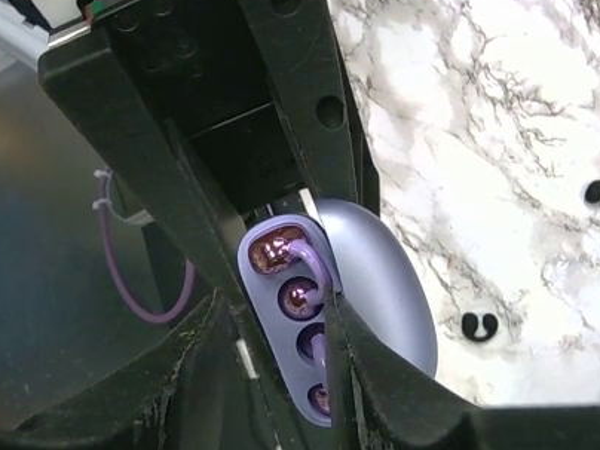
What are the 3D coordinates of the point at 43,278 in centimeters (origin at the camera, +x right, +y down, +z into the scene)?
(-26.3, 5.5, 59.6)

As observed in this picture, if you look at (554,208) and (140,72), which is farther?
(554,208)

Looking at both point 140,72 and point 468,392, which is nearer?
point 140,72

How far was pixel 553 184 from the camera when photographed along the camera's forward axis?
0.46 metres

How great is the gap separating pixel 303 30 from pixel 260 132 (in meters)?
0.05

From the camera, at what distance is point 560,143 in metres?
0.47

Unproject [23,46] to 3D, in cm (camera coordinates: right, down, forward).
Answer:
(-19.7, -12.6, 41.1)

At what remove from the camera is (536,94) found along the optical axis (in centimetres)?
49.1

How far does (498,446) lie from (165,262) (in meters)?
0.54

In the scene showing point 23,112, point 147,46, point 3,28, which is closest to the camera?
point 147,46

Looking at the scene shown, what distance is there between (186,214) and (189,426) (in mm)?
99

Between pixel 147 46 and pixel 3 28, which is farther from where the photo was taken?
pixel 3 28

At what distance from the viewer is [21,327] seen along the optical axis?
0.58 metres

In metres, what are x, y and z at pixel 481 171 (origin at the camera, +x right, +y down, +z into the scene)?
(0.151, -0.044, 0.485)

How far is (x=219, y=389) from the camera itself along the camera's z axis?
136mm

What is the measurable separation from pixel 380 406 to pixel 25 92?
0.73m

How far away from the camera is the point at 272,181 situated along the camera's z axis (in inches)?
8.72

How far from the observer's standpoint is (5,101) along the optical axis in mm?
703

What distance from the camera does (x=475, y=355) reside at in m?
0.44

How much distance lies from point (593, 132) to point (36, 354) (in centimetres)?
54.3

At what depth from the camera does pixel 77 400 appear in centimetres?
8.4

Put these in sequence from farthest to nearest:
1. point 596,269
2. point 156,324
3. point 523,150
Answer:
point 156,324 → point 523,150 → point 596,269

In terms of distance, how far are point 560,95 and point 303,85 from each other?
38.4 cm
